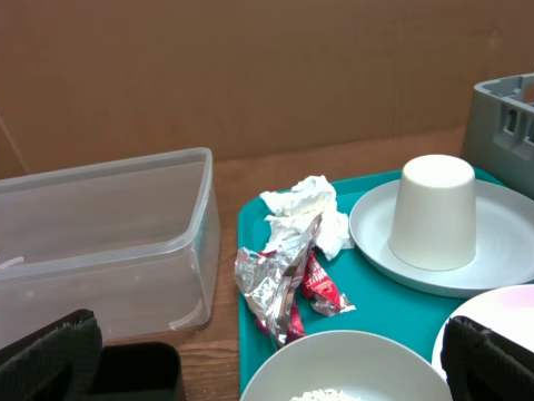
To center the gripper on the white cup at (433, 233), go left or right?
The white cup at (433, 233)? right.
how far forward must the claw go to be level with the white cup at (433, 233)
The white cup at (433, 233): 7.5 inches.
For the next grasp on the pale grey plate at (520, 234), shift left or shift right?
Going by the photo, right.
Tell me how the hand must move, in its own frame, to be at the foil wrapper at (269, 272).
The TCP reaches the foil wrapper at (269, 272) after a tool-frame translation of 0.1 inches to the left, 4.2 inches down and 6.6 inches forward.
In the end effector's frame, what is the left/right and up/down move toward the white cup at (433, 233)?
Aligning the claw with the white cup at (433, 233) in the gripper frame takes 5.4 inches to the right and 3.4 inches down.
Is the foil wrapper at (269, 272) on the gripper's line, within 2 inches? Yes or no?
No
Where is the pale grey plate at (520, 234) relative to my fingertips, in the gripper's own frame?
Shift 9.5 inches to the right, 4.3 inches down and 9.0 inches forward.
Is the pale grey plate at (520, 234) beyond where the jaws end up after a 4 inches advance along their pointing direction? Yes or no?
Yes
